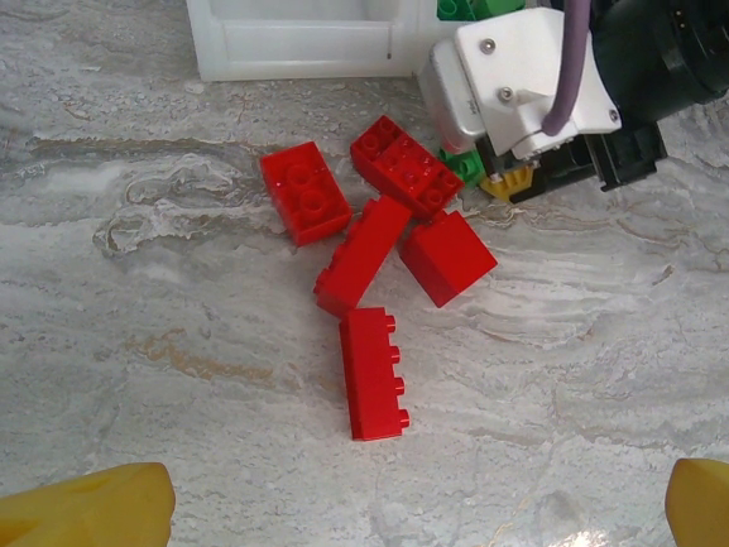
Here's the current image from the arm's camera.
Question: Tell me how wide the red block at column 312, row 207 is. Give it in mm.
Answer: 34 millimeters

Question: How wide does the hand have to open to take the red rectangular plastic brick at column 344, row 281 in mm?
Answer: 23 millimeters

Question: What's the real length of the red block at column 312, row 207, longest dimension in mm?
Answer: 51 millimeters

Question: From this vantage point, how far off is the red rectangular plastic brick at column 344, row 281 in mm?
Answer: 249 millimeters

